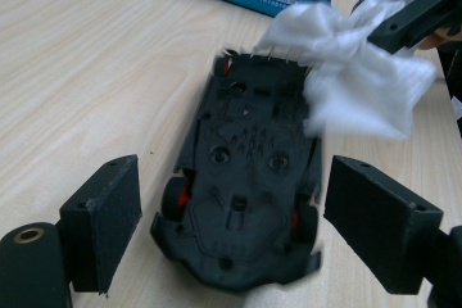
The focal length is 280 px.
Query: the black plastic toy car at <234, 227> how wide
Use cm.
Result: Approximately 6.0 cm.
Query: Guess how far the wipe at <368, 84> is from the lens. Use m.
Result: Its depth is about 0.130 m.
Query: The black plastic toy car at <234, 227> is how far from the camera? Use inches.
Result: Roughly 3.9 in from the viewpoint.
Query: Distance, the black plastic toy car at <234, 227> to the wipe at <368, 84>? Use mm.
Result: Straight line: 94 mm.
